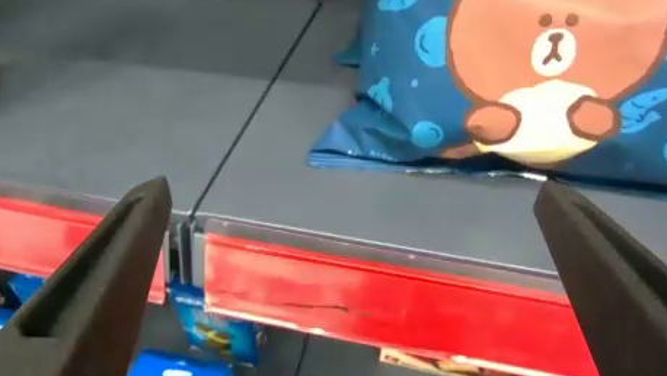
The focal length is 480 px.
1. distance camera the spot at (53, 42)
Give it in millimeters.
about 373 millimeters
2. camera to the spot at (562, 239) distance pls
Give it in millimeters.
about 112 millimeters
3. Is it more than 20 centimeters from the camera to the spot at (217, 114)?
yes
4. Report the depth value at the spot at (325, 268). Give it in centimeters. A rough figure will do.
about 22 centimeters
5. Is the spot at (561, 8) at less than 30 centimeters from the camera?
yes
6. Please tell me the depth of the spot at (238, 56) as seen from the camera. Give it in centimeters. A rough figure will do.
about 36 centimeters
